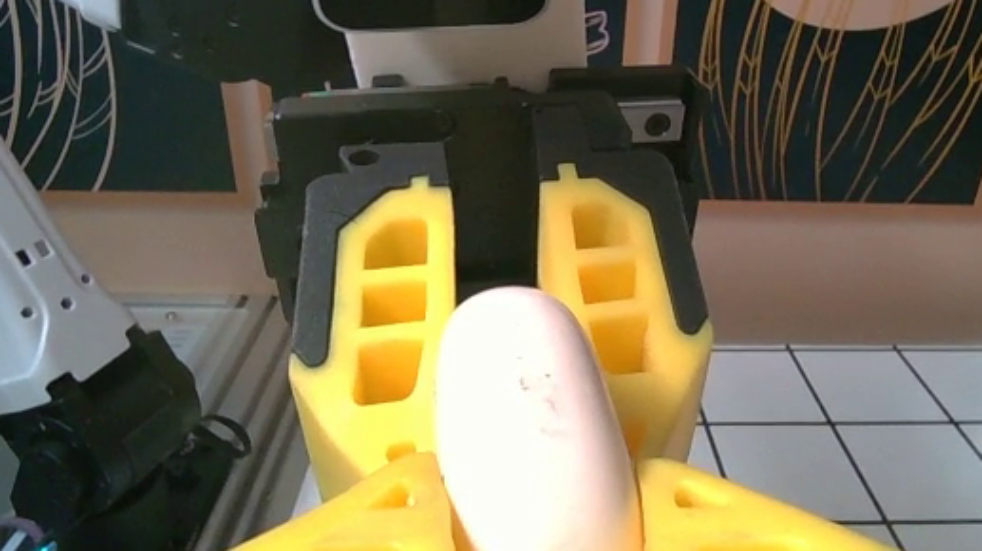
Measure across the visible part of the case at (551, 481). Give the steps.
Physical size ≈ 2.0 cm
Opposite edges: (449, 495), (635, 471)
Apparent size = √((635 - 449)² + (495 - 471)²) = 188 px
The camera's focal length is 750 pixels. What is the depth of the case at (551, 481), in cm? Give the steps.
Distance = focal length × physical size / apparent size = 750 × 2.0 / 188 = 8.0 cm
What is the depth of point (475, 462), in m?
0.08
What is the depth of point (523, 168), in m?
0.17
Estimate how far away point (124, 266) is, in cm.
72.2
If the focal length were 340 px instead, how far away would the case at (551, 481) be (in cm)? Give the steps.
Distance = focal length × physical size / apparent size = 340 × 2.0 / 188 = 3.6 cm
